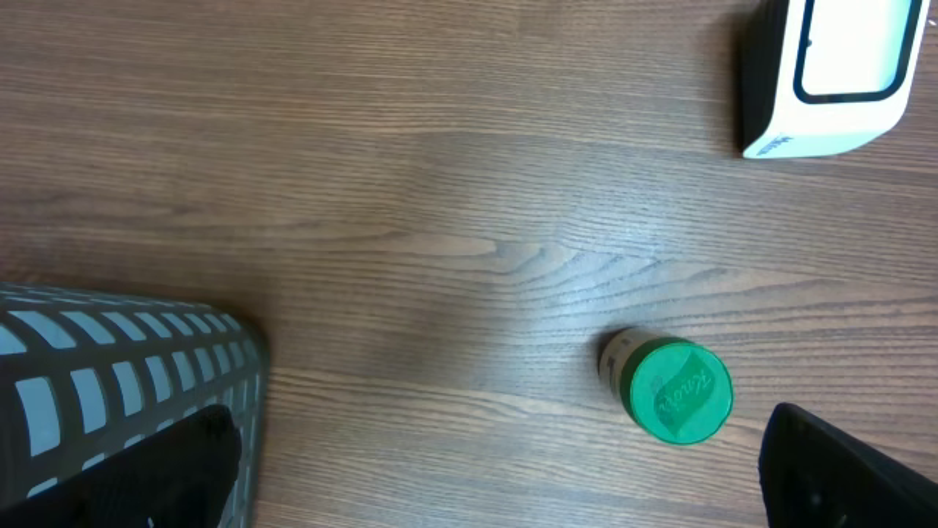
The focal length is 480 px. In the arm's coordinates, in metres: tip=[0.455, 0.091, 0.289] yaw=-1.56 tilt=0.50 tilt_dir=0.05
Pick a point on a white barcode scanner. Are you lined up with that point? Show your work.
White barcode scanner: pixel (828, 50)
Spot straight below the gripper: (474, 322)
Gap right in the image ~ 0.231 m
Gap up in the image ~ 0.188 m
Image right, in the arm's axes = (cos(yaw), sin(yaw)) = (cos(-1.56), sin(-1.56)) = (0.011, -1.000)
Image up, in the arm's axes = (-sin(yaw), cos(yaw)) = (1.000, 0.011)
Move = gap right * image right + gap up * image up = 0.231 * (0.011, -1.000) + 0.188 * (1.000, 0.011) = (0.191, -0.229) m
New position = tip + move = (0.455, 0.091) + (0.191, -0.229) = (0.646, -0.138) m
Distance to move = sqrt(0.191**2 + (-0.229)**2) = 0.298 m
Lined up (within 0.02 m)? 0.298 >= 0.02, so no
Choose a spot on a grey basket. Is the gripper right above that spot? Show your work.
Grey basket: pixel (119, 361)
Spot straight below the gripper: (474, 322)
Gap right in the image ~ -0.149 m
Gap up in the image ~ -0.004 m
Image right, in the arm's axes = (cos(yaw), sin(yaw)) = (cos(-1.56), sin(-1.56)) = (0.011, -1.000)
Image up, in the arm's axes = (-sin(yaw), cos(yaw)) = (1.000, 0.011)
Move = gap right * image right + gap up * image up = -0.149 * (0.011, -1.000) + (-0.004) * (1.000, 0.011) = (-0.006, 0.149) m
New position = tip + move = (0.455, 0.091) + (-0.006, 0.149) = (0.449, 0.240) m
Distance to move = sqrt((-0.006)**2 + 0.149**2) = 0.149 m
Lined up (within 0.02 m)? 0.149 >= 0.02, so no
